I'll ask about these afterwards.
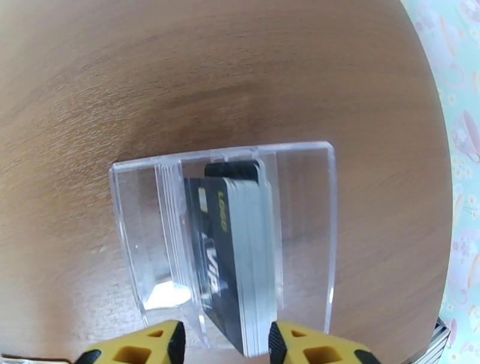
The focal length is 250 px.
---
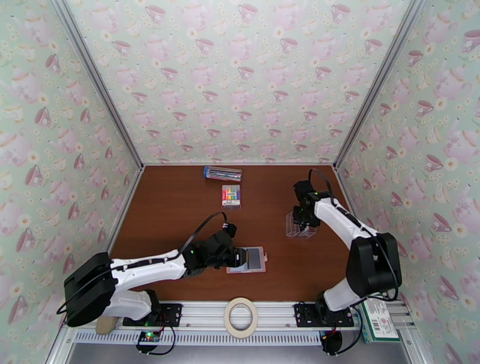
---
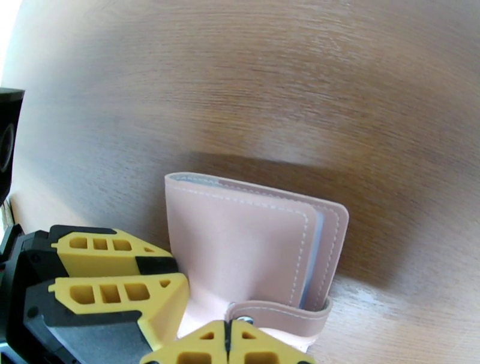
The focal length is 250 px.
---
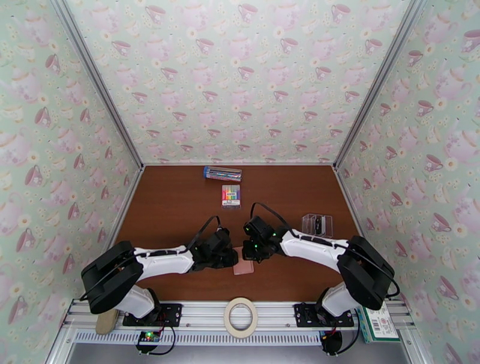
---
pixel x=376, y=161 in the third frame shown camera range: 8.4 centimeters
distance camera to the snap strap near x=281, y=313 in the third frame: 8.9 centimeters
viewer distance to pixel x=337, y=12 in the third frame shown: 7.2 centimeters
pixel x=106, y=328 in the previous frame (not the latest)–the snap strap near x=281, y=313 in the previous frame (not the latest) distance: 6.4 centimeters
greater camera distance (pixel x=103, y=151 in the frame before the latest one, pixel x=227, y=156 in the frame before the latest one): pixel x=103, y=151 in the frame before the latest one
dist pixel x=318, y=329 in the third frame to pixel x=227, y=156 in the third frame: 8.4 centimeters
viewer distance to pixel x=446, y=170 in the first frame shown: 19.3 centimeters
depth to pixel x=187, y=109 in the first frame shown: 15.1 centimeters
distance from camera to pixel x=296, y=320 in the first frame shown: 18.6 centimeters
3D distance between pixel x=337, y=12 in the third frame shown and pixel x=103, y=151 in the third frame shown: 15.3 centimeters
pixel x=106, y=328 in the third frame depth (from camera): 6.6 centimeters
